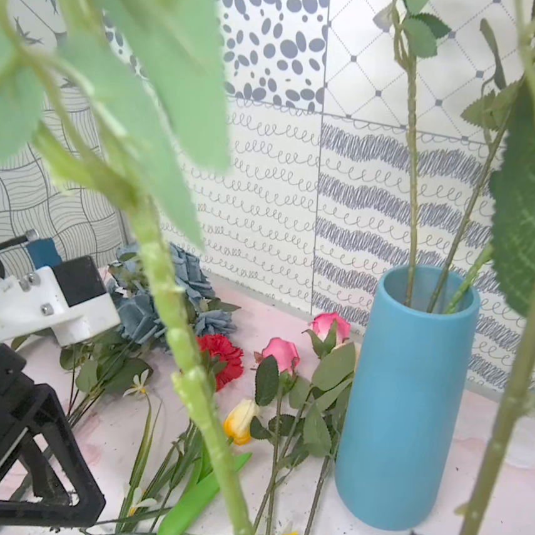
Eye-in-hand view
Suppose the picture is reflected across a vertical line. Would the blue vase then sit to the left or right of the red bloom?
left

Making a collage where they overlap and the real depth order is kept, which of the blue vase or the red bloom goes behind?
the red bloom

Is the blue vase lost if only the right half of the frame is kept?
no

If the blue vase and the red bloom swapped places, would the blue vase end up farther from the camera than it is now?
yes

